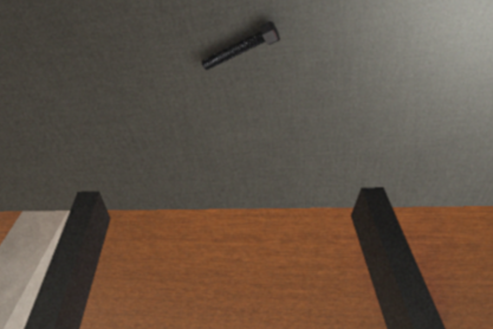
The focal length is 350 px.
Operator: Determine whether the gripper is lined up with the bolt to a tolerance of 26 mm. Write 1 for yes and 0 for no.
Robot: 1
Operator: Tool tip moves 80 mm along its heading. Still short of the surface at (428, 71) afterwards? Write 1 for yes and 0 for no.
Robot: 1
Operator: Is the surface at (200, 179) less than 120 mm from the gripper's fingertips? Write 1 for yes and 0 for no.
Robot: 0
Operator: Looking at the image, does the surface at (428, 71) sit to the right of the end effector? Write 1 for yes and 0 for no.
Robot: 1
